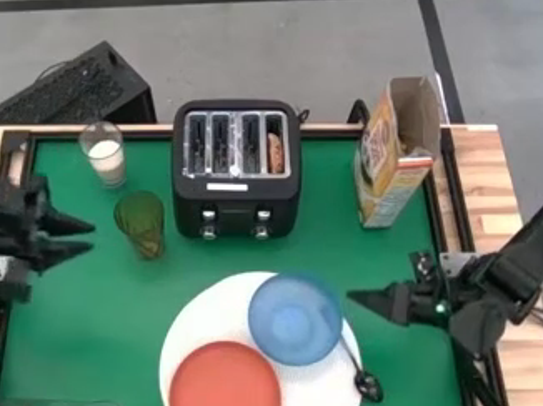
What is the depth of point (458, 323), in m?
0.686
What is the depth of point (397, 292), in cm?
72.7
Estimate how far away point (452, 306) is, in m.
0.758
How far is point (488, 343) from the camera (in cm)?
67.2
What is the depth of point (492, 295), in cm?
72.5
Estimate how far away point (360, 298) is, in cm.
82.0
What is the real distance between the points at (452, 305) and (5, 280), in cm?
60.5
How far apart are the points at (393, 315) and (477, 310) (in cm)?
10.4
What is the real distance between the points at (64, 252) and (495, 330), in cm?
56.5
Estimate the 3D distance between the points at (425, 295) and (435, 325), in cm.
4.6
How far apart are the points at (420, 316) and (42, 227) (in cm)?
55.9
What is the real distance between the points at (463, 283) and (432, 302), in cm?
19.4
